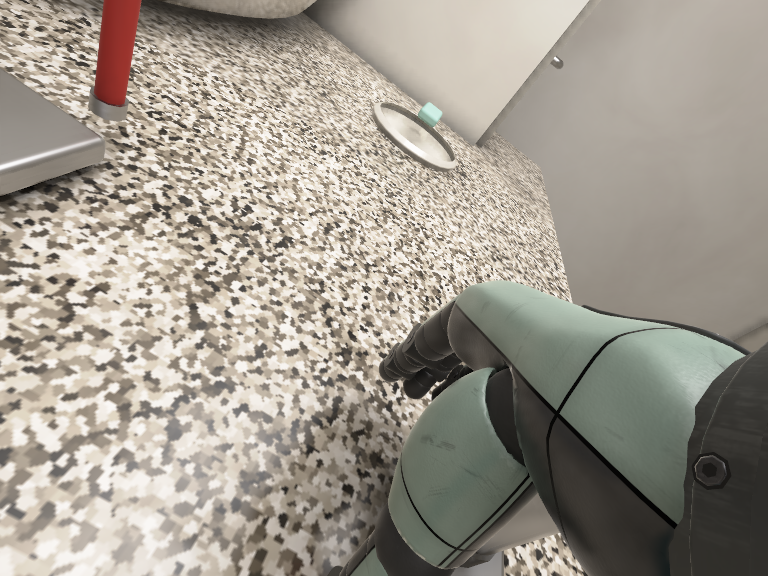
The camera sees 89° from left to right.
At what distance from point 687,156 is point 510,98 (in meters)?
0.806

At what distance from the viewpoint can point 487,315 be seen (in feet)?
0.357

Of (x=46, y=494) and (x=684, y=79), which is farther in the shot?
(x=684, y=79)

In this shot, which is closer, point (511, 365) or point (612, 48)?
point (511, 365)

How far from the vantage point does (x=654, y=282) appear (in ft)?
4.584

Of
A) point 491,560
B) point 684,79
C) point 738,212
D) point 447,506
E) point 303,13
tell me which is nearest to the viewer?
point 447,506

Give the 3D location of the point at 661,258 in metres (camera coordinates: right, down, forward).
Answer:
(0.949, -0.101, 1.346)

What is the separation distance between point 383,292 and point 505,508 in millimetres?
238

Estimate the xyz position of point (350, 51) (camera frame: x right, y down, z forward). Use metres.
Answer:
(-0.062, -0.440, 0.733)

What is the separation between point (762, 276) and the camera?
1296mm

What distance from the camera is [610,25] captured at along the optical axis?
41.31 inches

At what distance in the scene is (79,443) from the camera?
0.151 m

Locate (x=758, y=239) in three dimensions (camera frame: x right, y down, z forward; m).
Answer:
(1.179, -0.153, 1.239)

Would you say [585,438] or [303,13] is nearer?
[585,438]

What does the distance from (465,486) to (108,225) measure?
9.09 inches

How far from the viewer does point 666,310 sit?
1443mm

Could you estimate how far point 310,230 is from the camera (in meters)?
0.316

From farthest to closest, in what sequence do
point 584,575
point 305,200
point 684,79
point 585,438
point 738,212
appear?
point 738,212 → point 684,79 → point 305,200 → point 584,575 → point 585,438

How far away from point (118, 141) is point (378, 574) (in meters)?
0.296

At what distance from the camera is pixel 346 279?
0.302 m

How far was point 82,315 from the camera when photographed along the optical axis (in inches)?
7.14

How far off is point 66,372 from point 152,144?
0.600ft

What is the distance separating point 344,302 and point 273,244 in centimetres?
6.6
